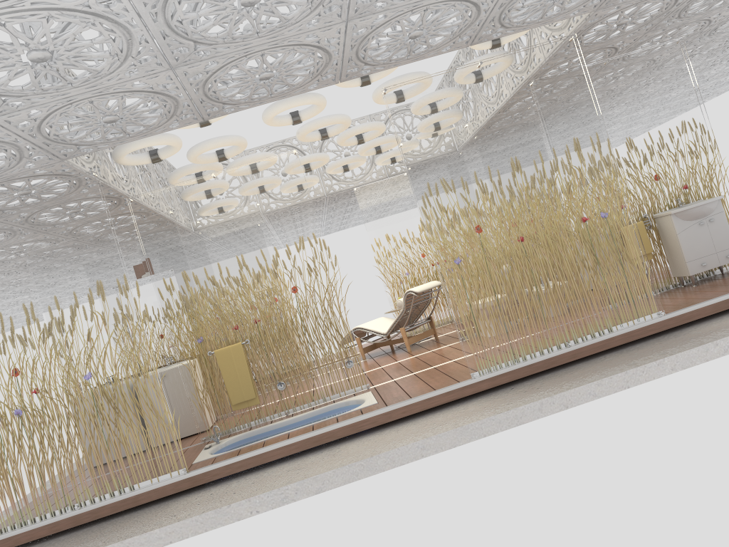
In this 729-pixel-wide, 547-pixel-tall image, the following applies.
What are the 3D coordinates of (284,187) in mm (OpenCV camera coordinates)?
(-832, -891, 6560)

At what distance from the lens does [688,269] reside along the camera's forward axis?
6549mm

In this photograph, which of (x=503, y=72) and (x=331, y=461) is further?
(x=503, y=72)

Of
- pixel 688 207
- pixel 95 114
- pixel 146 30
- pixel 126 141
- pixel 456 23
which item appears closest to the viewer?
pixel 146 30

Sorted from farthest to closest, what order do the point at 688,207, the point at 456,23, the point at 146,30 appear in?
the point at 688,207 → the point at 456,23 → the point at 146,30

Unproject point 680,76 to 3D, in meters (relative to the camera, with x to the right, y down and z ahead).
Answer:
(3.48, -2.17, 6.95)

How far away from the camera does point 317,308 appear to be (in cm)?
653

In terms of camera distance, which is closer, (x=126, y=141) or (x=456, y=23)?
(x=456, y=23)

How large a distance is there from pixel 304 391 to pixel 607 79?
15.4 feet

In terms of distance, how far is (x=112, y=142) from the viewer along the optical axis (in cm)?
524

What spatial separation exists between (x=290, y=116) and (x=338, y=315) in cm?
230

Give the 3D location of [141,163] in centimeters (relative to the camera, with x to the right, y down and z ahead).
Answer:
(-240, -118, 679)

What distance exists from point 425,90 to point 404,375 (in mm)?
2943

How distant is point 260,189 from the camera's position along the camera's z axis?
654 cm

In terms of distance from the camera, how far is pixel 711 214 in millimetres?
6588

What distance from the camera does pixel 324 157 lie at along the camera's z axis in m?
9.41

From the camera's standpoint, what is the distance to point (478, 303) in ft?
17.7

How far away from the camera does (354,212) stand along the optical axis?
1553 cm

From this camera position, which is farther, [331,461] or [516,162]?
[516,162]

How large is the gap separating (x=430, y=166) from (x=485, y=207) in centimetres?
60

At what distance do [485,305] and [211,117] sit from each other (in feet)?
9.30

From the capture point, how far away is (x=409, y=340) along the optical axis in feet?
27.9

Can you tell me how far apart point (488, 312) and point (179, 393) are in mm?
3682
